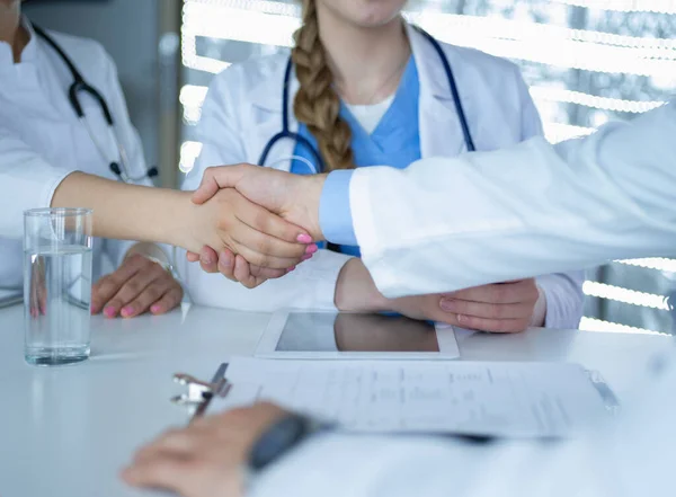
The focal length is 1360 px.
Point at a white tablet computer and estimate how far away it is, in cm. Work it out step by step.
Pixel: (355, 336)
Endpoints: (263, 336), (456, 343)
Apparent size = sqrt((456 - 263)**2 + (343 - 336)**2) = 193 px
Real size ~ 17.7 cm
Depth = focal length * real size / apparent size = 1360 * 17.7 / 193 = 124.7 cm
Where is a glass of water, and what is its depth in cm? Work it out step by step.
Pixel: (56, 285)
Endpoints: (55, 364), (58, 209)
Apparent size = sqrt((58 - 55)**2 + (364 - 209)**2) = 155 px
Real size ~ 13.3 cm
Depth = focal length * real size / apparent size = 1360 * 13.3 / 155 = 116.7 cm
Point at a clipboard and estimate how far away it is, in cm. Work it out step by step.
Pixel: (483, 381)
Endpoints: (176, 378), (619, 405)
Apparent size = sqrt((619 - 176)**2 + (405 - 378)**2) = 444 px
Real size ~ 34.4 cm
Depth = focal length * real size / apparent size = 1360 * 34.4 / 444 = 105.4 cm
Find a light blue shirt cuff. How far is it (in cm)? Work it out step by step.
Pixel: (337, 209)
Endpoints: (335, 171), (338, 243)
Apparent size = sqrt((338 - 335)**2 + (243 - 171)**2) = 72 px
Real size ~ 6.5 cm
Depth = focal length * real size / apparent size = 1360 * 6.5 / 72 = 122.8 cm
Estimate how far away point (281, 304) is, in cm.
138.7
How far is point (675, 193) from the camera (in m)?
1.068
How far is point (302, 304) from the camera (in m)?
1.387
